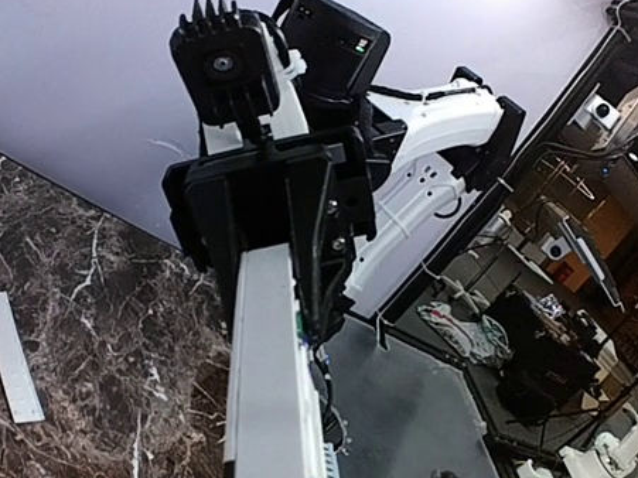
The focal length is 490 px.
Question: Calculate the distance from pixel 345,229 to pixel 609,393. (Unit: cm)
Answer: ~484.2 cm

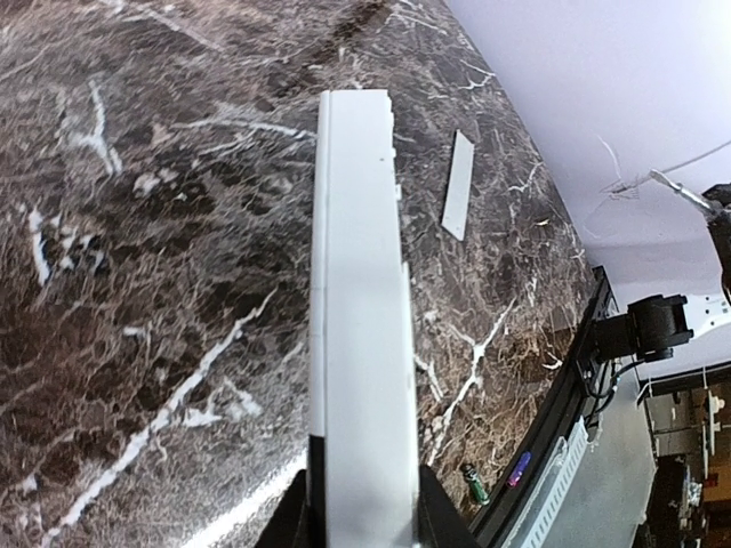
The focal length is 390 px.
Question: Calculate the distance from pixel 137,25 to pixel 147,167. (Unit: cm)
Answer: ~12.3 cm

